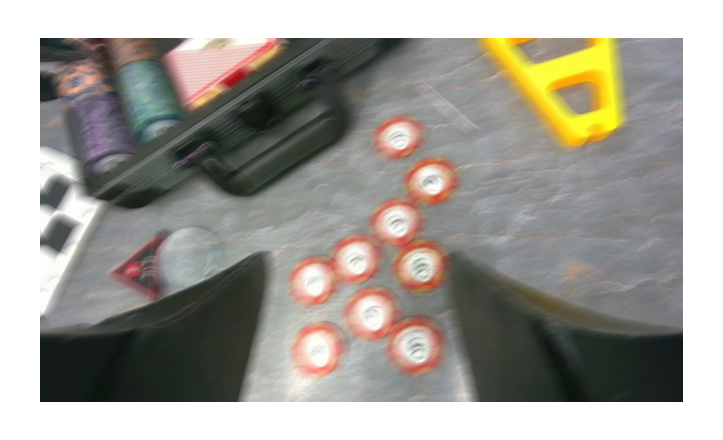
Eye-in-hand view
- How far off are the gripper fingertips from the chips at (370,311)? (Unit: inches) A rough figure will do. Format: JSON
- {"estimate_in": 5}
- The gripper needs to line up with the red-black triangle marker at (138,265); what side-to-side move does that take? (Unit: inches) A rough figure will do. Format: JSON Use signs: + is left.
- {"left_in": 8}
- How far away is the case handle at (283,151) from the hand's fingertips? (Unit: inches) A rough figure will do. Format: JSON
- {"estimate_in": 7}
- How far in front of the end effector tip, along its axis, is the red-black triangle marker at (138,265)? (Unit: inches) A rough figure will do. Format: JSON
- {"estimate_in": 3}
